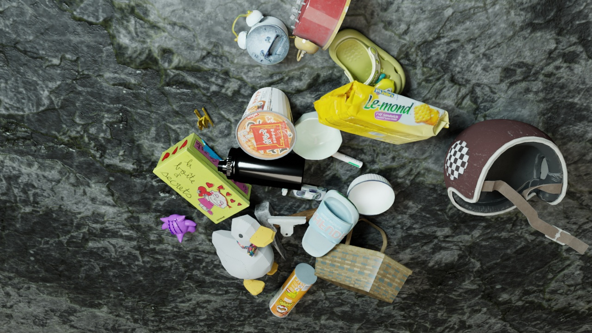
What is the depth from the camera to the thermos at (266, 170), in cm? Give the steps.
Opposite edges: (218, 162), (304, 172)
Actual size parallel to the image plane ≈ 20.4 cm
Apparent size = sqrt((304 - 218)^2 + (172 - 162)^2) = 87 px
Focal length ≈ 420 px
Distance from the camera = focal length * actual size / apparent size = 420 * 20.4 / 87 = 98.5 cm
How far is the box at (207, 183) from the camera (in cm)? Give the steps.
Opposite edges: (169, 148), (237, 212)
Actual size parallel to the image plane ≈ 23.3 cm
Apparent size = sqrt((237 - 169)^2 + (212 - 148)^2) = 93 px
Distance from the camera = focal length * actual size / apparent size = 420 * 23.3 / 93 = 105.2 cm
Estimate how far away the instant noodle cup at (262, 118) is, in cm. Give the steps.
Opposite edges: (265, 87), (265, 159)
Actual size parallel to the image plane ≈ 15.4 cm
Apparent size = 159 - 87 = 72 px
Distance from the camera = focal length * actual size / apparent size = 420 * 15.4 / 72 = 89.8 cm
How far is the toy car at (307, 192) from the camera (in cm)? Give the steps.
Opposite edges: (292, 190), (324, 195)
Actual size parallel to the image plane ≈ 8.4 cm
Apparent size = sqrt((324 - 292)^2 + (195 - 190)^2) = 32 px
Distance from the camera = focal length * actual size / apparent size = 420 * 8.4 / 32 = 110.2 cm
